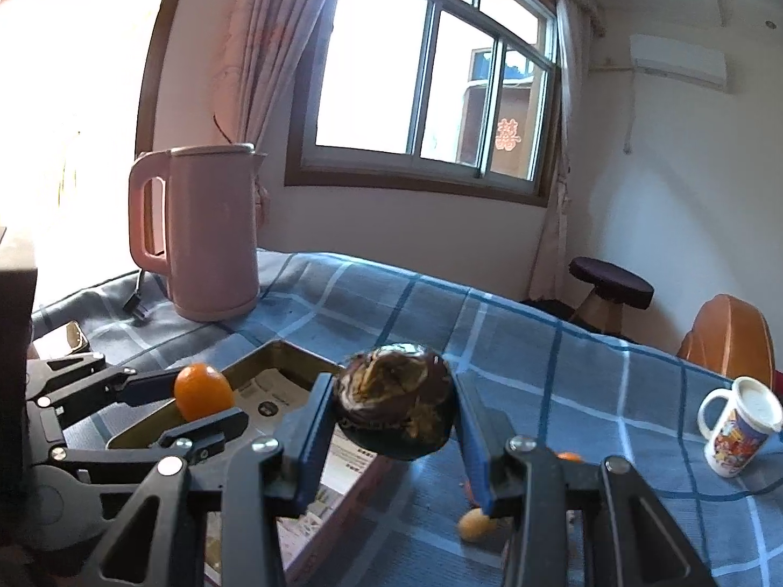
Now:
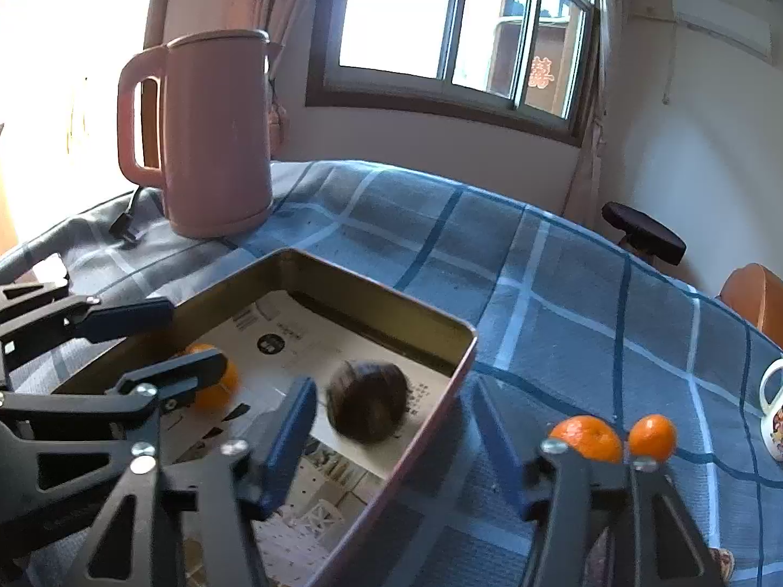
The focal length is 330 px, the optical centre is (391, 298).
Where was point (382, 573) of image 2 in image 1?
[349, 560]
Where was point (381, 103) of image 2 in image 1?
[354, 181]
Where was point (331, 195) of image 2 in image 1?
[308, 287]
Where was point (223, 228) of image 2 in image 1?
[220, 314]
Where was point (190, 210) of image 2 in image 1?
[191, 296]
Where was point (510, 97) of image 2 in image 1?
[477, 166]
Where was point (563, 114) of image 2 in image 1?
[528, 176]
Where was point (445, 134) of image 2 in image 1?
[415, 207]
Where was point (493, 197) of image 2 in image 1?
[441, 285]
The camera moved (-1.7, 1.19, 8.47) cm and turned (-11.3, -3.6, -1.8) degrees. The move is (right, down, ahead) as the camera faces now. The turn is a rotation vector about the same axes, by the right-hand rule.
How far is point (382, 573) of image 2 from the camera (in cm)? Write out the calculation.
In image 1: (349, 560)
Lens distortion: too large to triangulate
Estimated depth ≈ 10.6 cm
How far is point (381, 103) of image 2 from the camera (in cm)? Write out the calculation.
In image 1: (354, 181)
Lens distortion: too large to triangulate
Estimated depth ≈ 107.7 cm
